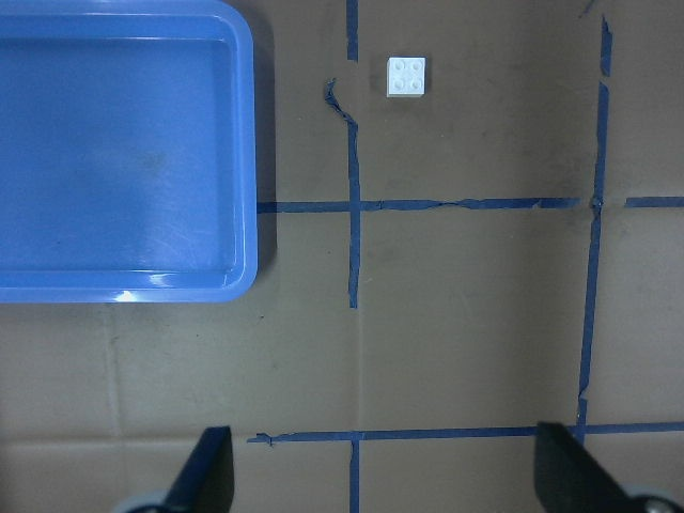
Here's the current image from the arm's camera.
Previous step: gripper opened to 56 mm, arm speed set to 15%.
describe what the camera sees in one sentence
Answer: A blue tray and a small white toy brick sit on a brown surface marked with strips of blue tape, with dark gripper fingers at the bottom edge.
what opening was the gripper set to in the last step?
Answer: 56 mm
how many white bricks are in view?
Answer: Just one
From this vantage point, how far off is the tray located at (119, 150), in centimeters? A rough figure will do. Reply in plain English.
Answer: Looks like 47 centimetres.
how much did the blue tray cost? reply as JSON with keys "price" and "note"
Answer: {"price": null, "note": "can't tell the price from a photo"}
